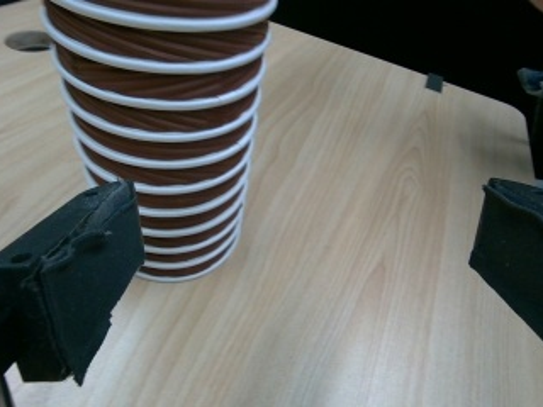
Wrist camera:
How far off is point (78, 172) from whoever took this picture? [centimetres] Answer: about 26.7 centimetres
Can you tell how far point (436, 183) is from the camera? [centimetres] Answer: about 32.2 centimetres
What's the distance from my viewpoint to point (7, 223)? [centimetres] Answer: about 22.9 centimetres
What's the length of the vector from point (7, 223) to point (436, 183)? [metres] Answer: about 0.324 metres
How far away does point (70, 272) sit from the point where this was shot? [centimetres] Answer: about 6.9 centimetres
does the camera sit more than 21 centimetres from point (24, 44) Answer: yes
